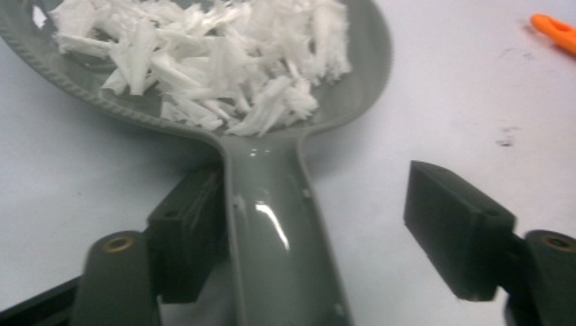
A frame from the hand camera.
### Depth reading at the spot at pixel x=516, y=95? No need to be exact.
9 in

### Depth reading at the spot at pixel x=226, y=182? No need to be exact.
3 in

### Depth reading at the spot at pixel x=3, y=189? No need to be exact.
4 in

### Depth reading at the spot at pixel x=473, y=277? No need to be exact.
3 in

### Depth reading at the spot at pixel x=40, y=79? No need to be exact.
5 in

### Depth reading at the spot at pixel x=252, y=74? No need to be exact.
4 in

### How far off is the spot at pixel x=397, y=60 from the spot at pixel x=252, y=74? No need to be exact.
5 in

